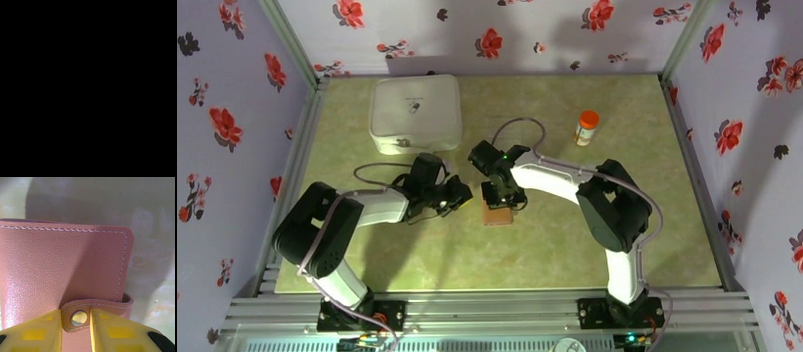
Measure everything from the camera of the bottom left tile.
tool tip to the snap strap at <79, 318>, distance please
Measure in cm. 0.7
